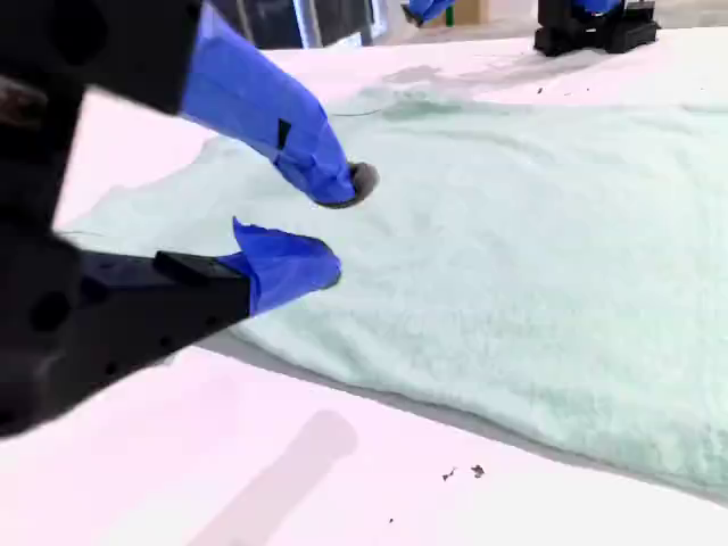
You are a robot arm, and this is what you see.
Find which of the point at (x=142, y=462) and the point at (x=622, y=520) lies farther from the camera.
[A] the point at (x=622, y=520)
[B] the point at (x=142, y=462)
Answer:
B
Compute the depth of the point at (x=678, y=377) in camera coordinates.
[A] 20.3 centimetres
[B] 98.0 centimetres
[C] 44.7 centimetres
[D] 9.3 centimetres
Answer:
A
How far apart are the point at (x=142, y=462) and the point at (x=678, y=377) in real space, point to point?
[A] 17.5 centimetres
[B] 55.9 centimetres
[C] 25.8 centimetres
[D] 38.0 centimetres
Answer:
C
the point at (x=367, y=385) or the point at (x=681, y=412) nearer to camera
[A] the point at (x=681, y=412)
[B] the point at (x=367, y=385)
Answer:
A
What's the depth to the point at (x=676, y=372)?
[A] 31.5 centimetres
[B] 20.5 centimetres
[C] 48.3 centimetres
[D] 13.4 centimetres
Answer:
B
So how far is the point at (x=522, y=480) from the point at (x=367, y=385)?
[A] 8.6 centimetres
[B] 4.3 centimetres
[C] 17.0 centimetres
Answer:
A
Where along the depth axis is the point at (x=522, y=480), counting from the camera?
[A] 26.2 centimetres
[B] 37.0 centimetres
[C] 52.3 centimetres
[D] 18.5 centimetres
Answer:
D
